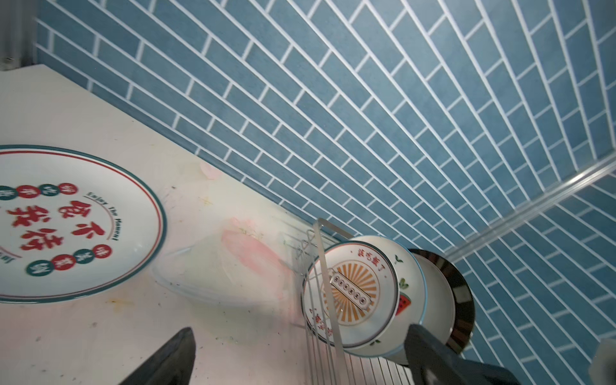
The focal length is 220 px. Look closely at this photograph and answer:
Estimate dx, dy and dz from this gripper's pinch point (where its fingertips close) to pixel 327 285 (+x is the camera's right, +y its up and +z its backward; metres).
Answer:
(0.045, -0.062, -0.253)

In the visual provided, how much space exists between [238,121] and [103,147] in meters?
0.246

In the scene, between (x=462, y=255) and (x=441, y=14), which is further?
(x=462, y=255)

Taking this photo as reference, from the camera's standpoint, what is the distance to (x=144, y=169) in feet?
1.278

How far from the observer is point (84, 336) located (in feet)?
0.720

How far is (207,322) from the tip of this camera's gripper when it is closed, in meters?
0.263

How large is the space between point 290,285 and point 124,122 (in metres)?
0.449

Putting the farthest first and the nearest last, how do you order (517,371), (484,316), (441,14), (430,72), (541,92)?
(484,316), (517,371), (541,92), (430,72), (441,14)

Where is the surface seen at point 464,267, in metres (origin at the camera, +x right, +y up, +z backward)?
(0.600, -0.194, -0.782)

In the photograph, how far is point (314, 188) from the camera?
61.4 cm

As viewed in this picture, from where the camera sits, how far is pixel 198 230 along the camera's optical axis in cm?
38.4

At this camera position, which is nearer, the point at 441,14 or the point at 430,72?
the point at 441,14

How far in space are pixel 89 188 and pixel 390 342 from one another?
49.2 centimetres

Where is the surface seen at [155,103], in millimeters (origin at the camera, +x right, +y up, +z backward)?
(-308, 214, -459)

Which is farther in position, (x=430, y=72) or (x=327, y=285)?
(x=430, y=72)

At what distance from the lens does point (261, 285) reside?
400 mm

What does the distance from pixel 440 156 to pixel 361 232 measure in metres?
0.311

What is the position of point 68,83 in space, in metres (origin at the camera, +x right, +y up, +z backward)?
(-0.423, 0.220, -0.395)

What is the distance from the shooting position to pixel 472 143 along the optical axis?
0.554 metres

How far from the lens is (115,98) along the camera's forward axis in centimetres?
44.9

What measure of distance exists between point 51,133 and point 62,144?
0.022 meters

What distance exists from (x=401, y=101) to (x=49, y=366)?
25.47 inches

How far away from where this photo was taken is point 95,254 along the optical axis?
25.9cm

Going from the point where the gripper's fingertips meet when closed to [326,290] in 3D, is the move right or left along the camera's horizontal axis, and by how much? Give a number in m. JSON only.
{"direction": "right", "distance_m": 0.043}

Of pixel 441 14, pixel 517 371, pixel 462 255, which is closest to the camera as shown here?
pixel 441 14

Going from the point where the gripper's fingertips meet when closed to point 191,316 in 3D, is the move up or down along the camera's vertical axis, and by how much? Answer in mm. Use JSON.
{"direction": "down", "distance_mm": 84}

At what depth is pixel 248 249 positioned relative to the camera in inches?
17.09
